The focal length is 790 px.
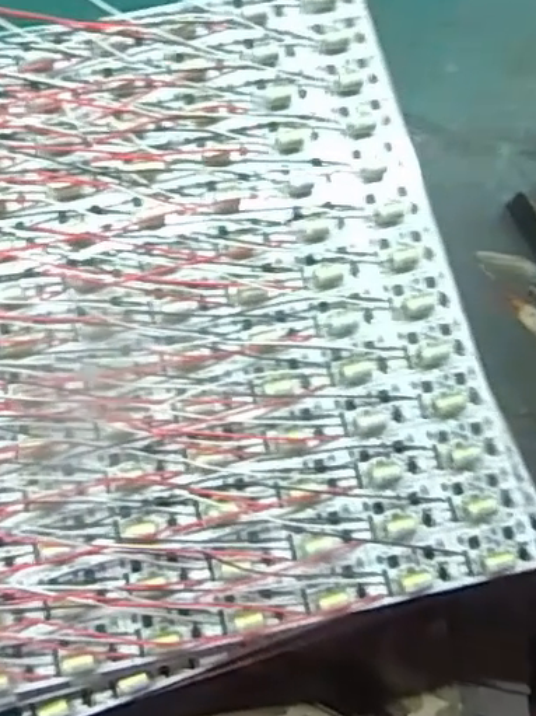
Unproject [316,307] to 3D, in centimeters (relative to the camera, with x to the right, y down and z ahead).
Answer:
(2.1, -2.2, 35.4)

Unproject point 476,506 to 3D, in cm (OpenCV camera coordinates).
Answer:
(8.6, 6.2, 34.0)

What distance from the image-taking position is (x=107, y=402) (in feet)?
1.099

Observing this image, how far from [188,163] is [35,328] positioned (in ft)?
0.338

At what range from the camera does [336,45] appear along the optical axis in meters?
0.384

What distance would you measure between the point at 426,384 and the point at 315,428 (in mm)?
53

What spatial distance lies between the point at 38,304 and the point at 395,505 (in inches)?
6.99

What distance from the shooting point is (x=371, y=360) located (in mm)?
352

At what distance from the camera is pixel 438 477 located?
1.134 feet

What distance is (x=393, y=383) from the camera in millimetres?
351

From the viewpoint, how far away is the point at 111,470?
330mm

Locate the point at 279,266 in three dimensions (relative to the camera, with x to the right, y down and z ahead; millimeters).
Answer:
(4, -41, 356)

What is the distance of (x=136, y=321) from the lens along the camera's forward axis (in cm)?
34.3

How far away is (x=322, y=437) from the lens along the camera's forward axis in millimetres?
343

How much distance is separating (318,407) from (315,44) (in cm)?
17.7

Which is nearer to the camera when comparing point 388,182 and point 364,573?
point 364,573

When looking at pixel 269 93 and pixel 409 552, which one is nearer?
pixel 409 552

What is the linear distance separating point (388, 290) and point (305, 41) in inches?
5.11

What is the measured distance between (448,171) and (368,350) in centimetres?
11.1

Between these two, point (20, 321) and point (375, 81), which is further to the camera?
point (375, 81)

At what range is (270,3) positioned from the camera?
0.385 m
